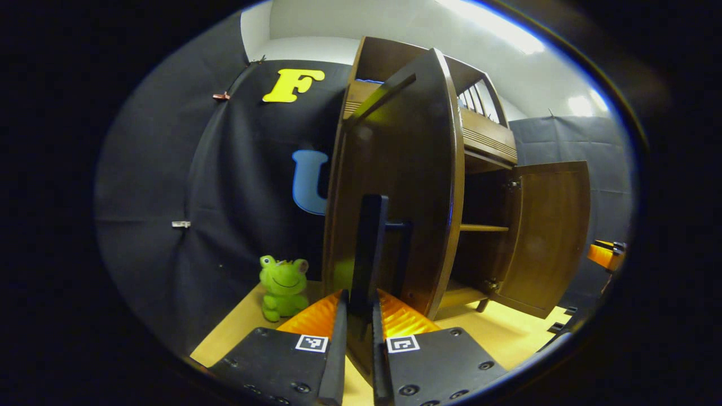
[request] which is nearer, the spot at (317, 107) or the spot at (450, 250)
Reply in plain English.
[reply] Between the spot at (317, 107) and the spot at (450, 250), the one closer to the camera is the spot at (450, 250).
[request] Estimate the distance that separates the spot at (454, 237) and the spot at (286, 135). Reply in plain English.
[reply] A straight line from the spot at (454, 237) to the spot at (286, 135) would be 0.82 m long.
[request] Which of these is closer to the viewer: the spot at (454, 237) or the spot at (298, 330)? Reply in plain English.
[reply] Comparing how far the spot at (454, 237) and the spot at (298, 330) are from the camera, the nearer is the spot at (298, 330).
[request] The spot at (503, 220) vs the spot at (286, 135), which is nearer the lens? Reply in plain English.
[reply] Of the spot at (286, 135) and the spot at (503, 220), the one nearer the lens is the spot at (503, 220).
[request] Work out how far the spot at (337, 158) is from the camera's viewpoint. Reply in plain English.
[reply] Measured from the camera, the spot at (337, 158) is 0.36 m away.
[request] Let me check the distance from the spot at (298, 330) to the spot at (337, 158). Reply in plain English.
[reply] Straight-line distance, the spot at (298, 330) to the spot at (337, 158): 0.34 m.
